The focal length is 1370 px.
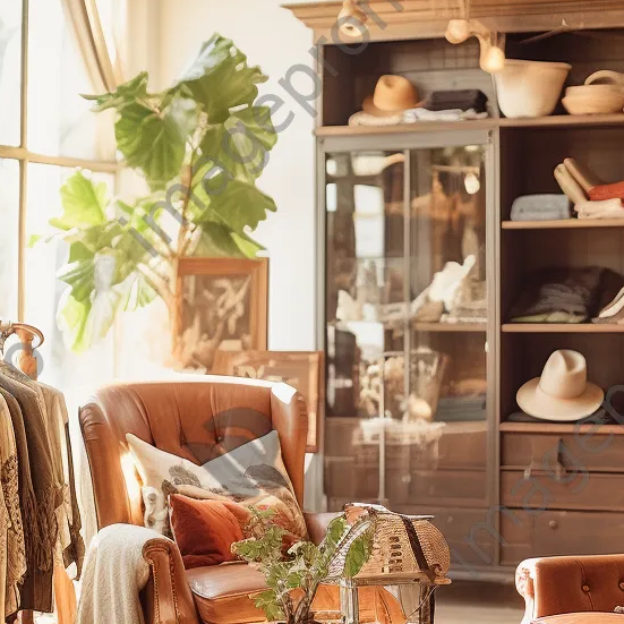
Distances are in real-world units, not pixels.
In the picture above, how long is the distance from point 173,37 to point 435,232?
1698 millimetres

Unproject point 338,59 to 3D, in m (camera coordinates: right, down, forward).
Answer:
(0.11, -1.03, 5.67)

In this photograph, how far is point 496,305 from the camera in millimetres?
5273

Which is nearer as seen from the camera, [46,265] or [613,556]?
[613,556]

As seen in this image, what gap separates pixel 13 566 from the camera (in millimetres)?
3585

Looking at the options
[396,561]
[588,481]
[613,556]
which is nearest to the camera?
[396,561]

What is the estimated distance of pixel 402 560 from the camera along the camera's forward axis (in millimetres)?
3002

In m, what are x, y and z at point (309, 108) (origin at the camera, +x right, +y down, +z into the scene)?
(-0.01, -0.87, 5.91)

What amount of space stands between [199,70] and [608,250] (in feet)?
5.88

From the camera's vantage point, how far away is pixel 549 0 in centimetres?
522

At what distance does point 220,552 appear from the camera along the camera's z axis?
391cm

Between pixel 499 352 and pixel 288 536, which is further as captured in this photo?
pixel 499 352

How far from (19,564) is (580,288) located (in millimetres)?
2613

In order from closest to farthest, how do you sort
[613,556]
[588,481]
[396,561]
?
[396,561]
[613,556]
[588,481]

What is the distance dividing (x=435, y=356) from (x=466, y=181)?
69 cm

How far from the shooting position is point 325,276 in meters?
5.51

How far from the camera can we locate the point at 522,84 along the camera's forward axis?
5261mm

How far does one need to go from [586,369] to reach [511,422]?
1.28 feet

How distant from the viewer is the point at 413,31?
214 inches

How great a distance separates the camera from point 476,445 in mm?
5324

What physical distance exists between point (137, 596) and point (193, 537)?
31 cm

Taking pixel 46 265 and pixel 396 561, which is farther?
pixel 46 265

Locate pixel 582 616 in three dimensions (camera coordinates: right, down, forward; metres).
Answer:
(0.68, 0.76, 3.38)
